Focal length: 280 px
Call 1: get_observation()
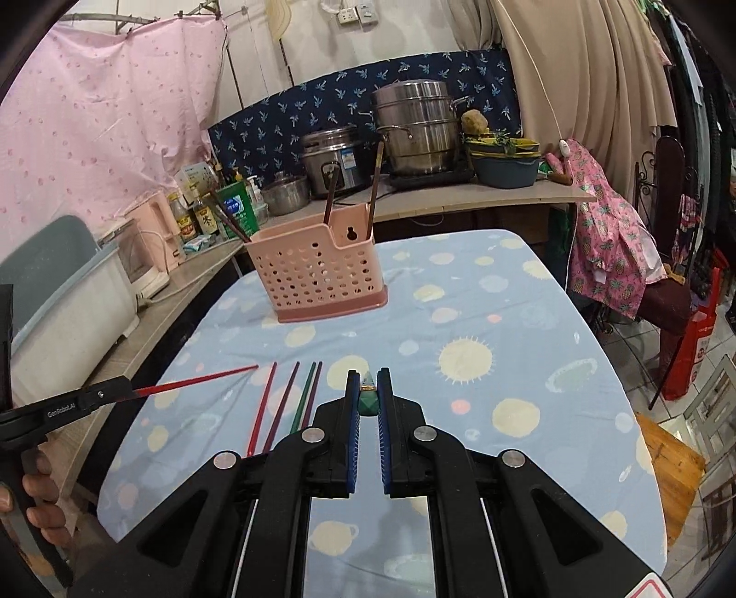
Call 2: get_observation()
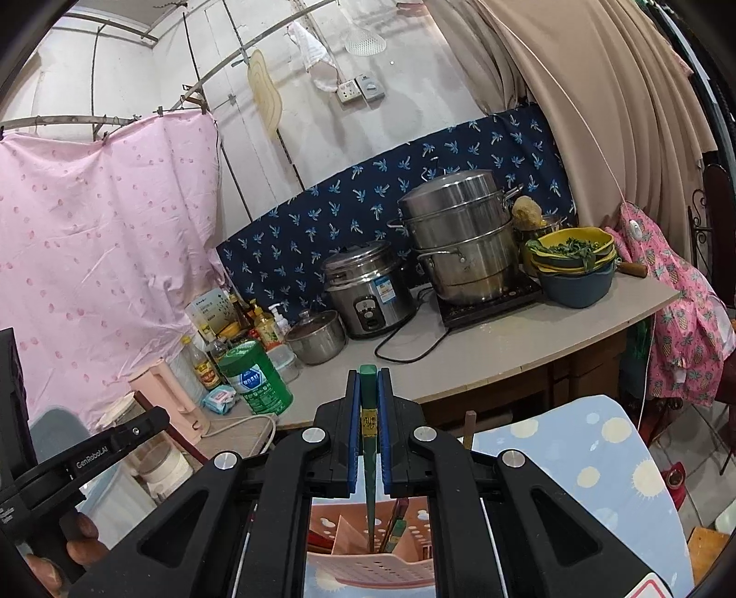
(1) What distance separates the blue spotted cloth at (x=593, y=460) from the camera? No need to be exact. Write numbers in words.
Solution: ten inches
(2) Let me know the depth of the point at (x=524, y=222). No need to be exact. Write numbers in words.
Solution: twenty-eight inches
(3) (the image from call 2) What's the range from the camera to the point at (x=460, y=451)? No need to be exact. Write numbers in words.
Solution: three inches
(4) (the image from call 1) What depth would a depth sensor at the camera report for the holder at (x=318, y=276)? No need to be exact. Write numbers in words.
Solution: sixteen inches
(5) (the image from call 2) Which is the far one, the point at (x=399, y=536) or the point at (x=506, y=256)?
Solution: the point at (x=506, y=256)
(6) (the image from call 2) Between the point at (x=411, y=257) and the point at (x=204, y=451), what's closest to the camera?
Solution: the point at (x=204, y=451)
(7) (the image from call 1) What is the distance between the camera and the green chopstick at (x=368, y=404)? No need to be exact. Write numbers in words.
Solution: four inches
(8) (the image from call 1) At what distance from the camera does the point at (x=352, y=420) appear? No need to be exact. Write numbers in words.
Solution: three inches
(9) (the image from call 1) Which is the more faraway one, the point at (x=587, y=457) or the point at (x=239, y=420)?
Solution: the point at (x=239, y=420)
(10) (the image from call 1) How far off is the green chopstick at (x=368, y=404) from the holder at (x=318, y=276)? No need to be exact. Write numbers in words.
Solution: twelve inches
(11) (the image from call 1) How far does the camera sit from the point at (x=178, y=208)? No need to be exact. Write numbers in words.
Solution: thirty-six inches
